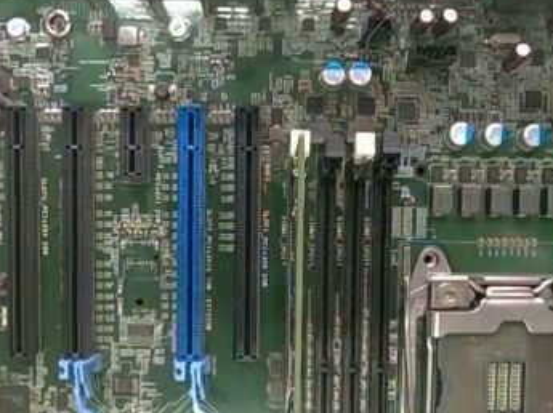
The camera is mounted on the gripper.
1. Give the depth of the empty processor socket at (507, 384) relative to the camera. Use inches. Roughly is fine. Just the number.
9
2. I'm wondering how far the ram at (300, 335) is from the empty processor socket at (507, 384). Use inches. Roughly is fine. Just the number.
3
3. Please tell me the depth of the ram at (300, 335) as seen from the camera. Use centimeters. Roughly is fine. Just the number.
23
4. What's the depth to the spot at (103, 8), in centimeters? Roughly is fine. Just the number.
24
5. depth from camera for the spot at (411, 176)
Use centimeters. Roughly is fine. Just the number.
23
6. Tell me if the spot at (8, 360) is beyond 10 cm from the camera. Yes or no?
Yes.
